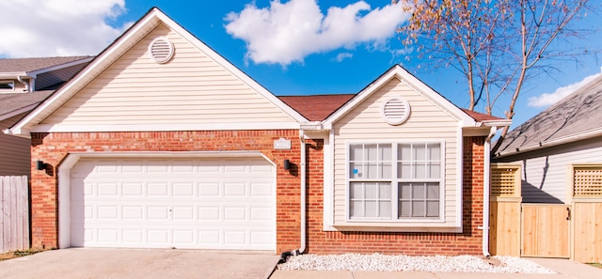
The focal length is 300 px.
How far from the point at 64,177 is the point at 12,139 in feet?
14.8

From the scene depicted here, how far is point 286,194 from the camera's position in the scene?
688cm

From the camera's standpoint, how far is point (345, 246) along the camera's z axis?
673 cm

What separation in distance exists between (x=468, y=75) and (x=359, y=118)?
23.6 feet

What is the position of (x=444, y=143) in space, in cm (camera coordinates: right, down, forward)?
(305, 8, 648)

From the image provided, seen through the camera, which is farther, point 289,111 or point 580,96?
point 580,96

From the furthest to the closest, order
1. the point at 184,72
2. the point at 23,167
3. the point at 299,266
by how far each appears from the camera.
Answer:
the point at 23,167, the point at 184,72, the point at 299,266

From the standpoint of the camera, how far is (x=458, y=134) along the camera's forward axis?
254 inches

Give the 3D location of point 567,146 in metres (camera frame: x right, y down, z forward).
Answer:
(7.55, 0.19, 8.62)

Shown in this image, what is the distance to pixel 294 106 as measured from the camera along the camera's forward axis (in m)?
9.14

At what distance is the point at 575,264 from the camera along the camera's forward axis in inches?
243

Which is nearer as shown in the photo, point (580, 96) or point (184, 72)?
point (184, 72)

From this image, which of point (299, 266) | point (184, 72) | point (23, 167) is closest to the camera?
point (299, 266)

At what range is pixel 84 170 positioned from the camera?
7590mm

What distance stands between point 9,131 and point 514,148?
14.7 meters

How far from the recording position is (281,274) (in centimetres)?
566

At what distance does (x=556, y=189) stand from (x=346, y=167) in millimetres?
6951

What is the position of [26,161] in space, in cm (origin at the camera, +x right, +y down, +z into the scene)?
(-938, 74, 1041)

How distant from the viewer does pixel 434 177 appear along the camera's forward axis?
651cm

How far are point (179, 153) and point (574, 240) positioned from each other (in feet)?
28.9

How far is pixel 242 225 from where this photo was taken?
23.7ft

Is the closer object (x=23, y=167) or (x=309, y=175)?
(x=309, y=175)

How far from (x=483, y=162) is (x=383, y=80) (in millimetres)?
2788
